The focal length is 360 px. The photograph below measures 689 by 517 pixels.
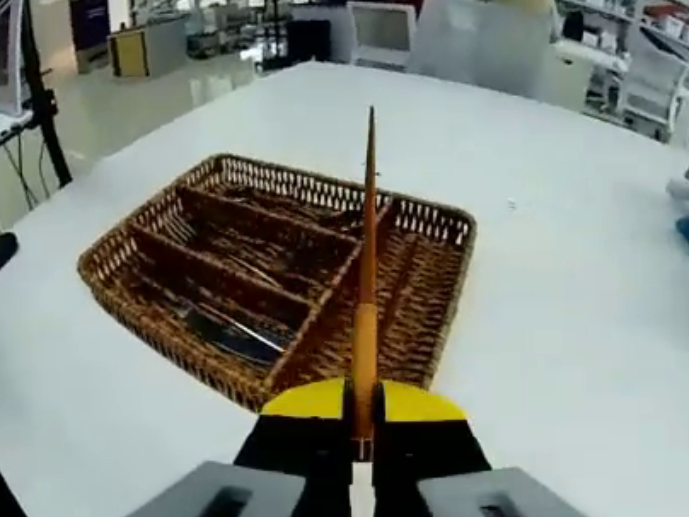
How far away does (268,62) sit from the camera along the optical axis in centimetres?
415.5

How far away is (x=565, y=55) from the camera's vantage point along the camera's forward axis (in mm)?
1915

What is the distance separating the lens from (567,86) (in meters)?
2.072

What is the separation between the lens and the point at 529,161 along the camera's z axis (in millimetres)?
555

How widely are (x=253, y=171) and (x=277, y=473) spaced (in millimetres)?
432

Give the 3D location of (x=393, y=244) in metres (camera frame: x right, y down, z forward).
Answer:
(0.053, -0.015, 0.392)

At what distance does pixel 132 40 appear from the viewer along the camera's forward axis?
148.03 inches

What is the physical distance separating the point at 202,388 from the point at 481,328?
0.253 metres

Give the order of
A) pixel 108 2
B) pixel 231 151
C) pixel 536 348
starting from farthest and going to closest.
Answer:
pixel 108 2
pixel 231 151
pixel 536 348

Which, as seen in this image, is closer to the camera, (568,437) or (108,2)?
(568,437)

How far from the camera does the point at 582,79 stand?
2004 millimetres

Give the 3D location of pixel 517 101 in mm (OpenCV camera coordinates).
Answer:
(460, -407, 809)

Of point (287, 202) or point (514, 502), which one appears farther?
point (287, 202)

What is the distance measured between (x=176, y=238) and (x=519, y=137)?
63.4cm

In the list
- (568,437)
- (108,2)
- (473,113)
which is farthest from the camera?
(108,2)

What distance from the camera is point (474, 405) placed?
0.260m

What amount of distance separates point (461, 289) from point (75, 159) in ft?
11.391

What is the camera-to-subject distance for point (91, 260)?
1.049 feet

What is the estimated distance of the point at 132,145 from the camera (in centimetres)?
61.7

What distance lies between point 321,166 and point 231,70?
14.861ft

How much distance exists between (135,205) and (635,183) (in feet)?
2.856

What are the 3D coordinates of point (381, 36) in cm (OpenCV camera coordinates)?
(21.3, -131.4, 184.5)
